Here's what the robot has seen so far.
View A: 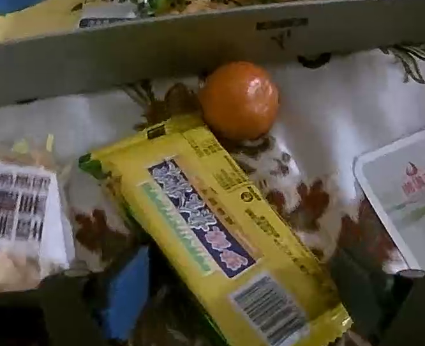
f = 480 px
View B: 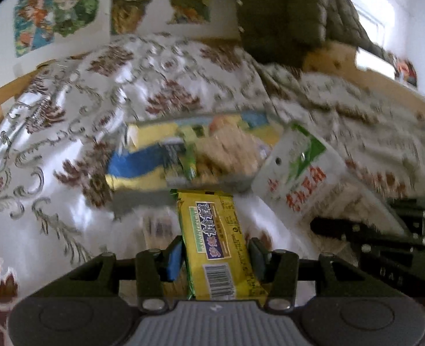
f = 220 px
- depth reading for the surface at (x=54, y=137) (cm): 37
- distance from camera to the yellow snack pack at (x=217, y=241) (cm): 15
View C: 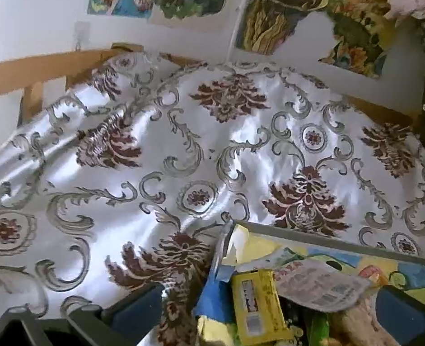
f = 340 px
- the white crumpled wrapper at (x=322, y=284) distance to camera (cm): 38
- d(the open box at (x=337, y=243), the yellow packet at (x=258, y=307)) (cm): 20
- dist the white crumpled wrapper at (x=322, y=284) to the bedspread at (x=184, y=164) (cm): 31
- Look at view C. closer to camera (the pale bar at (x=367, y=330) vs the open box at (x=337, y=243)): pale bar
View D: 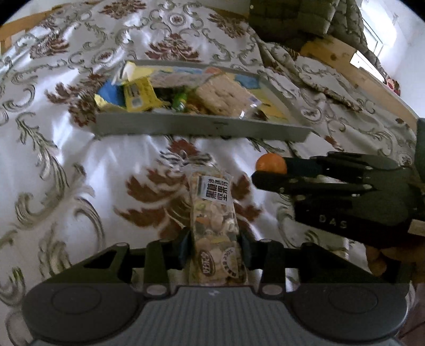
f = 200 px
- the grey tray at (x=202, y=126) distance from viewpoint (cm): 26
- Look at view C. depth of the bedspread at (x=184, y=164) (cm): 58
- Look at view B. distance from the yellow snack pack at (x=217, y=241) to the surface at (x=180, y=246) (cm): 3
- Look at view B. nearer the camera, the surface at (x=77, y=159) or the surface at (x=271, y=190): surface at (x=271, y=190)
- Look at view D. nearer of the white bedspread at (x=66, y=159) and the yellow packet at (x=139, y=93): white bedspread
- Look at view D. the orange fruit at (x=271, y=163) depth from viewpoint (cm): 19
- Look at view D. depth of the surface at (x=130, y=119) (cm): 22
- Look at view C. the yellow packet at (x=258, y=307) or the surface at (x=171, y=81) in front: yellow packet at (x=258, y=307)
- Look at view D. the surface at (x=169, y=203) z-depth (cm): 20
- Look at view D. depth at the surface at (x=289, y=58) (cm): 55
